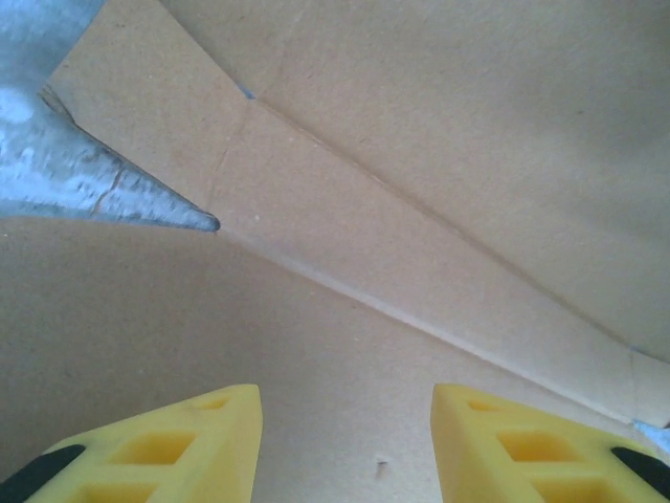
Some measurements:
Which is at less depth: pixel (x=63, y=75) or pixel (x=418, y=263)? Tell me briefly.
That's pixel (x=63, y=75).
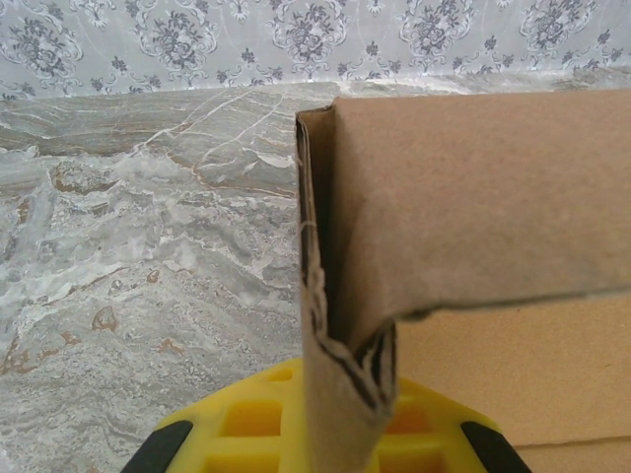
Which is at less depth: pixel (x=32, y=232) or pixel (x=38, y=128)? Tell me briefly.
That's pixel (x=32, y=232).
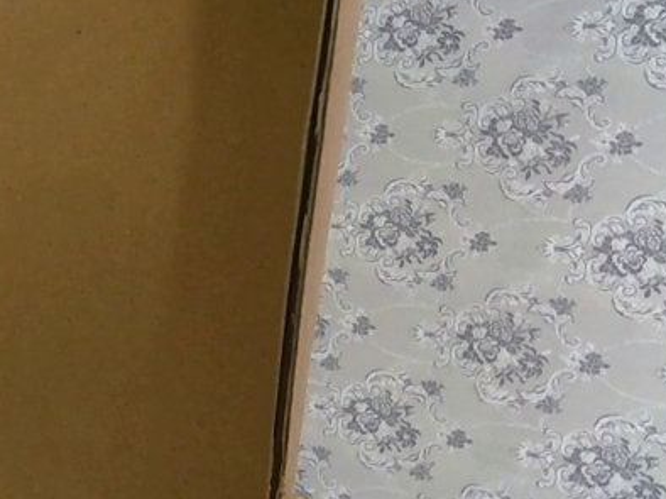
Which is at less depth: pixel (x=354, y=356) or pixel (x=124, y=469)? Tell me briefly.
That's pixel (x=124, y=469).
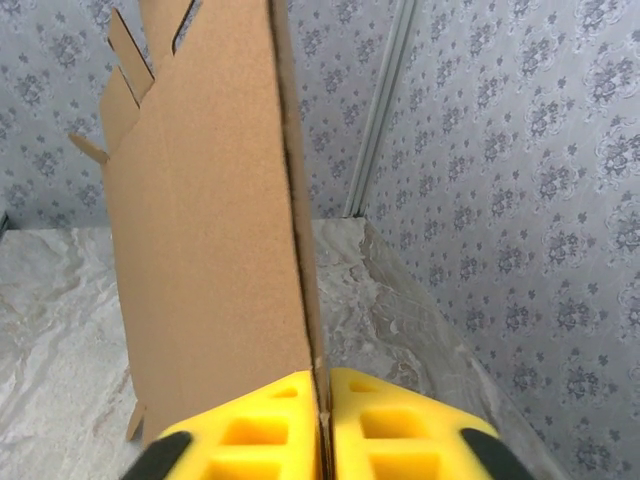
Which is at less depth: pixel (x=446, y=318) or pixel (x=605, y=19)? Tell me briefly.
That's pixel (x=605, y=19).
